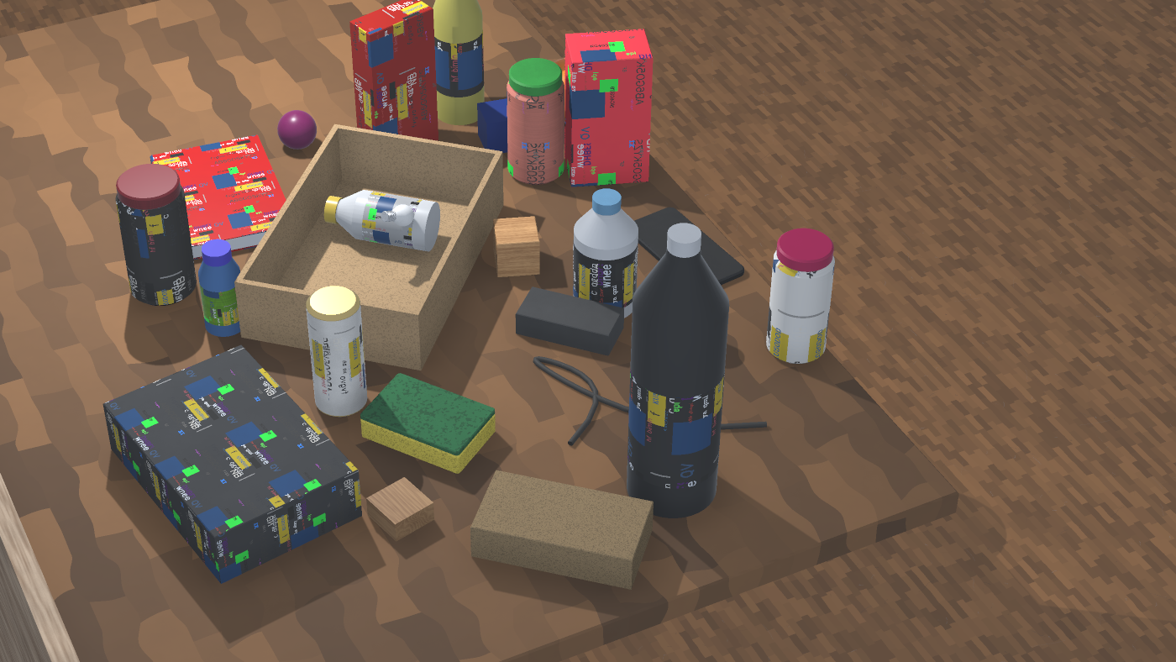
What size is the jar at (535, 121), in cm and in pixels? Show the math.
Physical size ≈ 14.6 cm
Endpoints: (535, 58), (535, 184)
Size in pixels = 184 - 58 = 126 px
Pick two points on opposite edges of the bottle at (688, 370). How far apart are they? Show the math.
Physical size ≈ 8.6 cm
Endpoints: (630, 368), (724, 372)
Size in pixels = √((724 - 630)² + (372 - 368)²) = 94 px
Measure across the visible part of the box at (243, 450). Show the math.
Physical size ≈ 16.4 cm
Endpoints: (164, 514), (298, 406)
Size in pixels = √((298 - 164)² + (514 - 406)²) = 172 px
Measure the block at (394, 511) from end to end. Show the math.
Physical size ≈ 5.3 cm
Endpoints: (376, 522), (424, 495)
Size in pixels = √((424 - 376)² + (522 - 495)²) = 55 px
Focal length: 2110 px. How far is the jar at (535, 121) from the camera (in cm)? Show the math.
Distance from the camera = focal length · physical size / size in pixels = 2110 · 14.6 / 126 = 244.5 cm
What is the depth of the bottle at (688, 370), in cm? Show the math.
Distance from the camera = focal length · physical size / size in pixels = 2110 · 8.6 / 94 = 193.0 cm
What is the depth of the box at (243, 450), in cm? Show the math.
Distance from the camera = focal length · physical size / size in pixels = 2110 · 16.4 / 172 = 201.2 cm
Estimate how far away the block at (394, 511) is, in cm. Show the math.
Distance from the camera = focal length · physical size / size in pixels = 2110 · 5.3 / 55 = 203.3 cm
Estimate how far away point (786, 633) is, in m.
2.825
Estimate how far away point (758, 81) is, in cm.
385.8
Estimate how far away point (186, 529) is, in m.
1.983
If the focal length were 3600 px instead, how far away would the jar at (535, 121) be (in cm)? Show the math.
Distance from the camera = focal length · physical size / size in pixels = 3600 · 14.6 / 126 = 417.1 cm
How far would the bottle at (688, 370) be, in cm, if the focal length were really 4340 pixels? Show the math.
Distance from the camera = focal length · physical size / size in pixels = 4340 · 8.6 / 94 = 397.1 cm
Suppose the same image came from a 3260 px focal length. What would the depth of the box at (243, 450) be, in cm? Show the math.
Distance from the camera = focal length · physical size / size in pixels = 3260 · 16.4 / 172 = 310.8 cm
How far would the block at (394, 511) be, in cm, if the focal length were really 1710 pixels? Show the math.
Distance from the camera = focal length · physical size / size in pixels = 1710 · 5.3 / 55 = 164.8 cm
